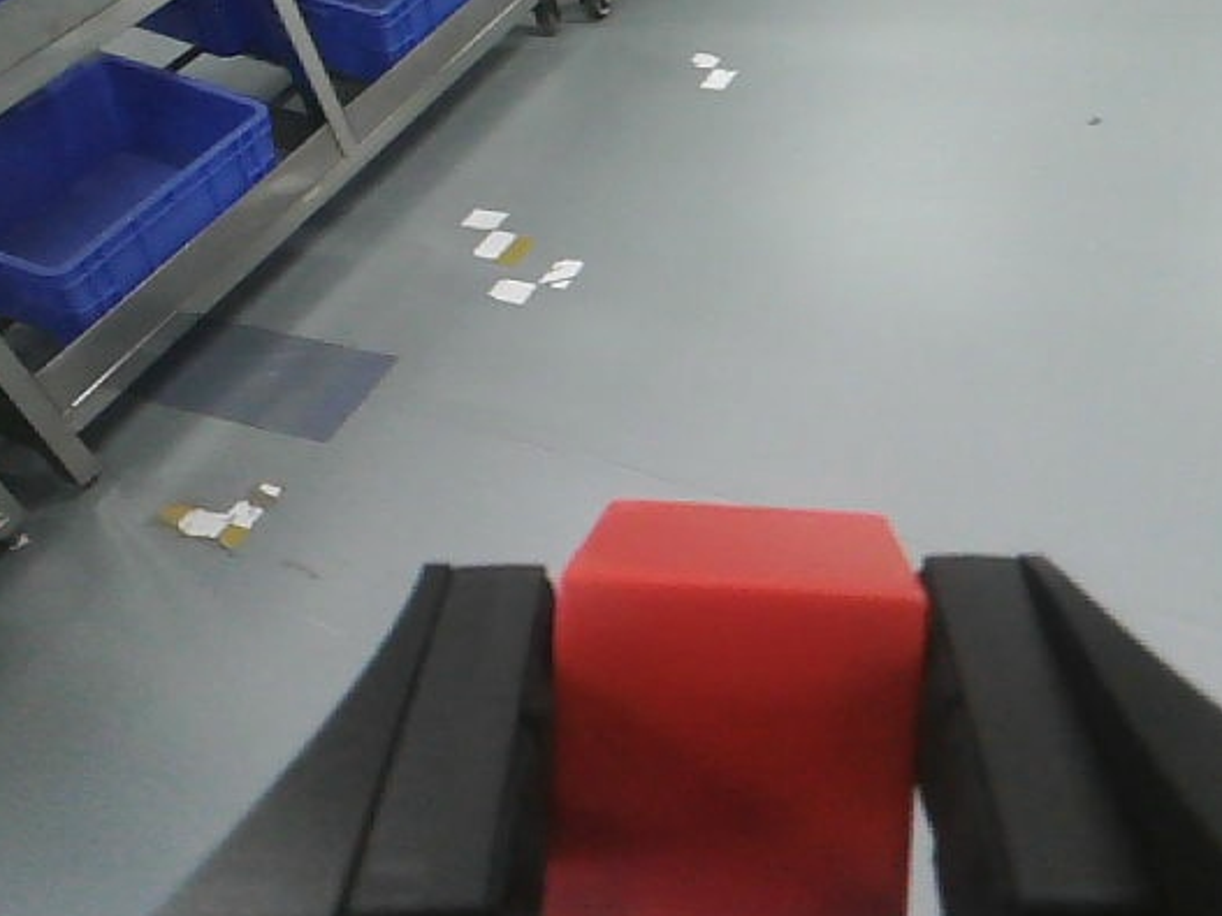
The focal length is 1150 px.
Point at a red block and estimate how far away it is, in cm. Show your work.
Pixel: (736, 729)
Edges: (555, 709), (916, 722)
Apparent size = √((916 − 555)² + (722 − 709)²) = 361 px
Real size ≈ 3.3 cm
Depth = focal length × real size ÷ apparent size = 1150 × 3.3 ÷ 361 = 10.5 cm
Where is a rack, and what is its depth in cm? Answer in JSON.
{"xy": [293, 28], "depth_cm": 177.0}
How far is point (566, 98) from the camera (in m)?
2.100
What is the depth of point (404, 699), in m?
0.094
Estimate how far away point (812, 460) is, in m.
1.368
